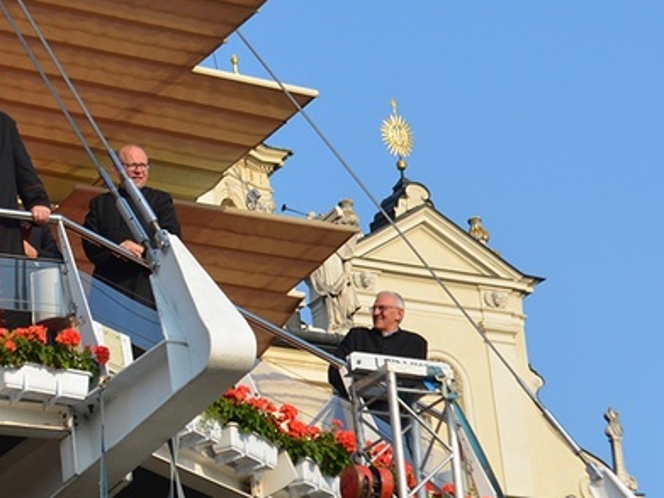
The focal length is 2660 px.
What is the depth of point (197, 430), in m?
16.719
